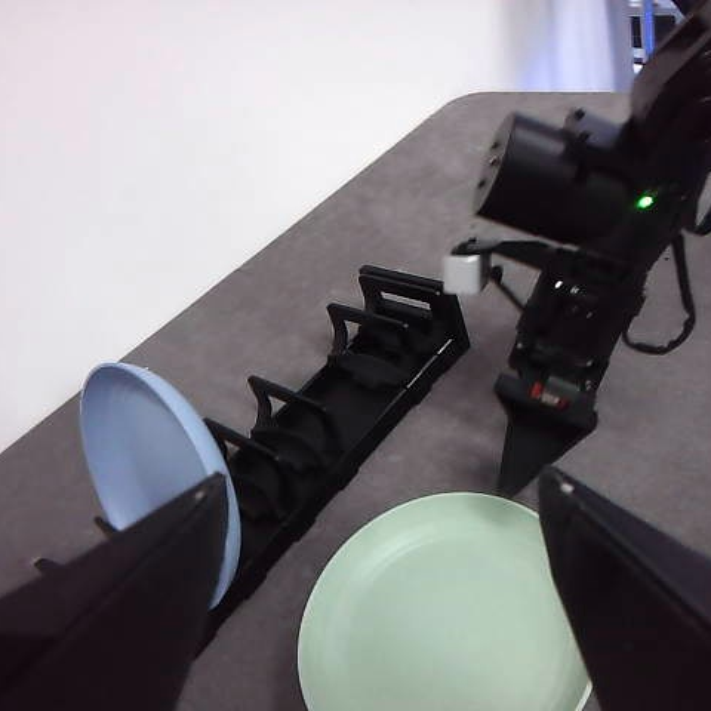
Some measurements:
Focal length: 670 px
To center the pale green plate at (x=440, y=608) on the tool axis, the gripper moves 3.9 cm right and 25.6 cm down.
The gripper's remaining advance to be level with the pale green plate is 26.3 cm.
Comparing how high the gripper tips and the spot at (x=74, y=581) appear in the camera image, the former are higher.
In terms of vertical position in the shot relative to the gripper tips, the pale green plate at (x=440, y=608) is further down.
